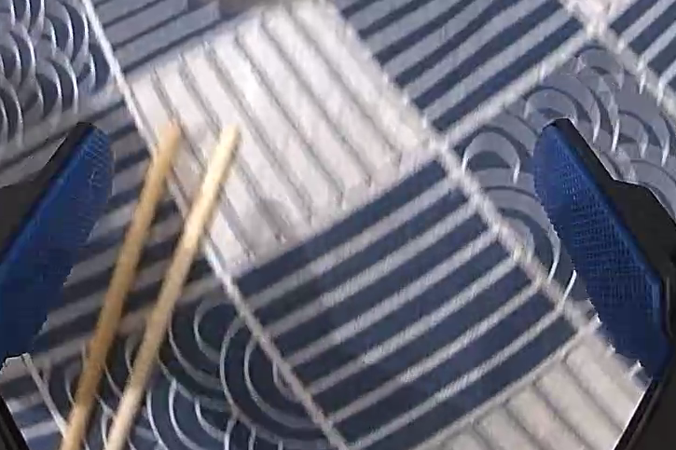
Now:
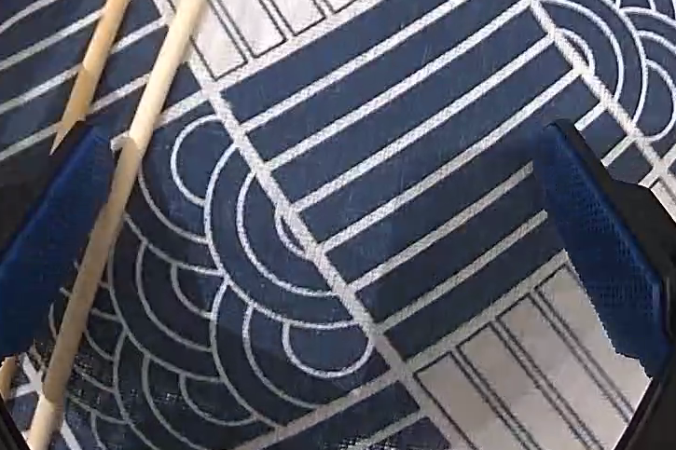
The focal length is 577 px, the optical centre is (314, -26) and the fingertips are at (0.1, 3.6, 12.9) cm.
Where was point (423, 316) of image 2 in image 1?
[385, 442]
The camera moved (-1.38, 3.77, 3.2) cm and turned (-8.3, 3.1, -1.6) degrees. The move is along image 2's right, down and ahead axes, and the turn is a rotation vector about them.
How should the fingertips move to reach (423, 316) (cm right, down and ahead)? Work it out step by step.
Match in image 1: (385, 442)
Lens distortion: noticeable, but triangulation still works here
Corrected for the turn = (385, 442) rotated by (8.3, -3.1, 1.6) degrees = (337, 317)
Shift in x = 337 − 423 = -86 px
Pixels from centre = 337 − 314 = 23 px
Depth = (focal length × move right − pixels from centre × move ahead) / shift = (577 × (-1.38) − 23 × 3.2) / (-86) = (-796.26 − 73.6) / (-86) = -869.86 / (-86) = 10.1 cm
Right of the camera ≈ 2.2 cm
Down from the camera ≈ 7.0 cm
Offset = (right, down, depth) − fingertips = (2.2, 7.0, 10.1) − (0.1, 3.6, 12.9) = (2.1, 3.4, -2.8) cm
Between the fingers? no
